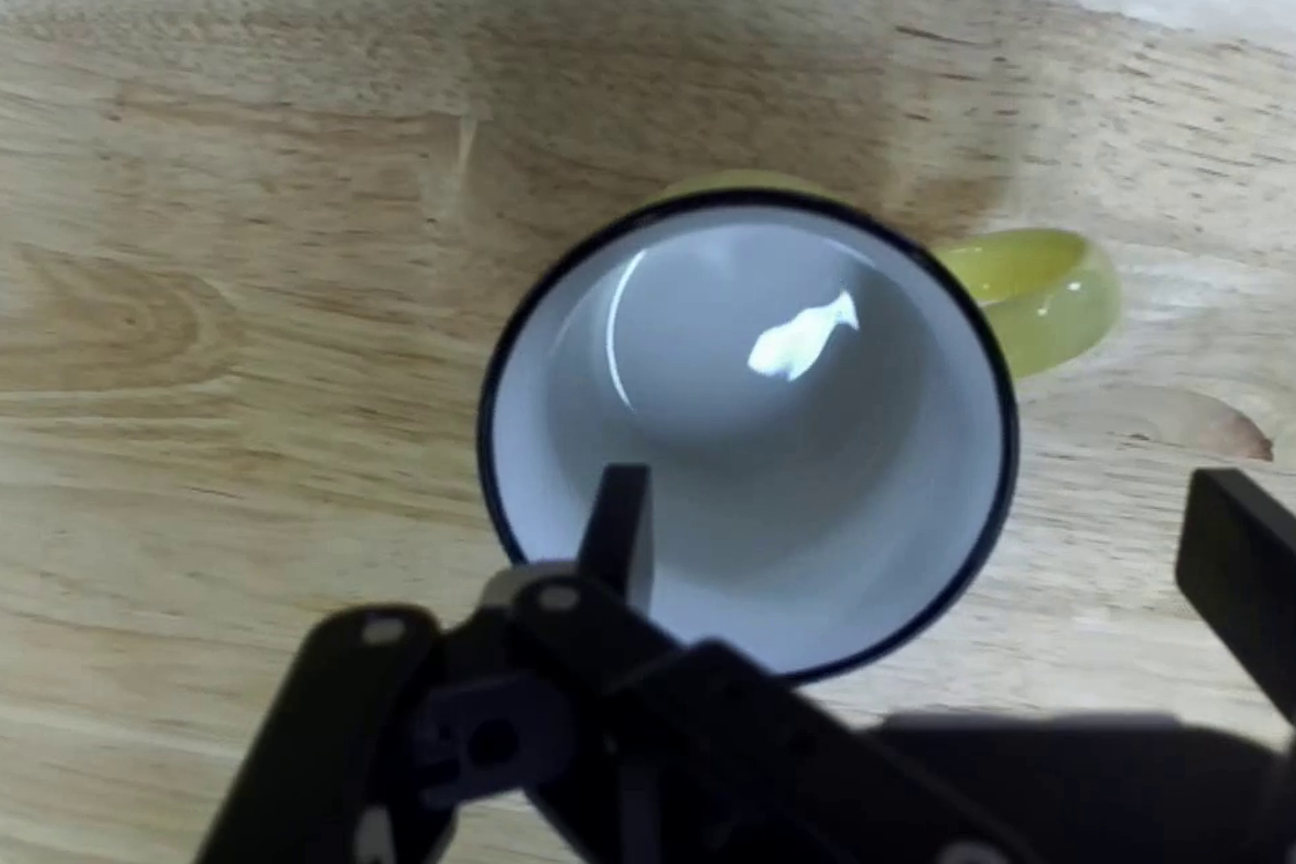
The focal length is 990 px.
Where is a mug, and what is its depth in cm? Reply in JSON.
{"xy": [752, 348], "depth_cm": 25.4}
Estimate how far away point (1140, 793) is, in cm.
8.7
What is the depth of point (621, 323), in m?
0.251
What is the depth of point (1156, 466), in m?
0.272
